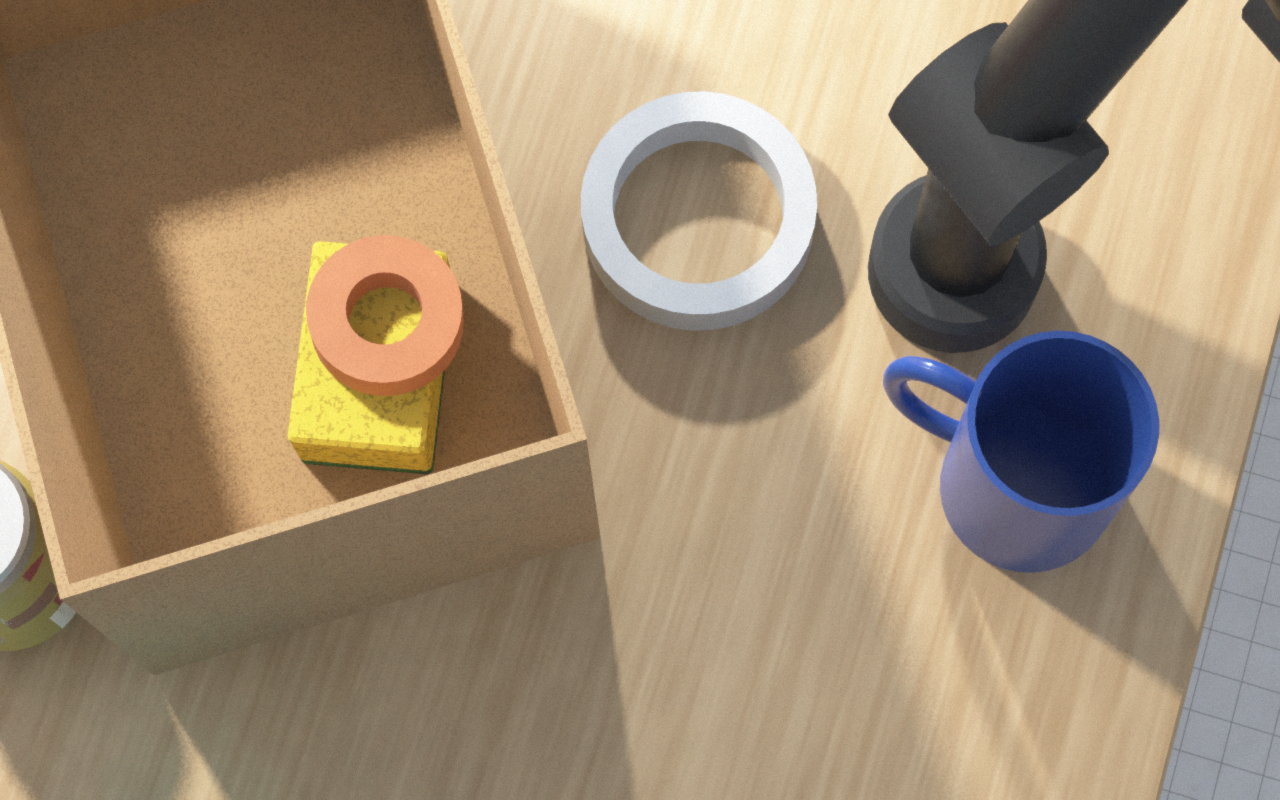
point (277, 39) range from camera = 115.6 cm
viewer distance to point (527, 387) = 111.0 cm
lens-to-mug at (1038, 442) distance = 109.8 cm
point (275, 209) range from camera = 113.4 cm
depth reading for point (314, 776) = 106.8 cm
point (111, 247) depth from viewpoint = 113.0 cm
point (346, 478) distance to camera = 110.0 cm
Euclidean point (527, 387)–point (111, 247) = 19.8 cm
